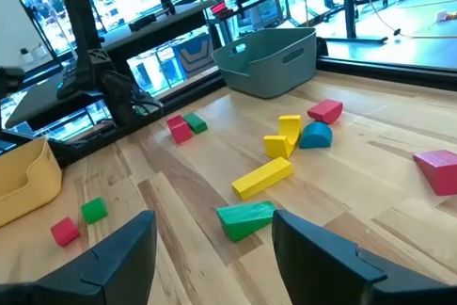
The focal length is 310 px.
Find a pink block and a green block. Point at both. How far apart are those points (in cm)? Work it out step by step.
Pink block: pixel (449, 169), depth ≈ 26.3 cm
Green block: pixel (244, 217), depth ≈ 30.9 cm
Gap in the image plane ≈ 17.6 cm
Depth gap = 30.9 - 26.3 = 4.6 cm
Straight-line distance = √(gap in the image plane² + depth gap²) = √(17.6² + 4.6²) = 18.2 cm
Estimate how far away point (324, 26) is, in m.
3.42
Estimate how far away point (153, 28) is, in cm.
98.0
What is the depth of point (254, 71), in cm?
53.2
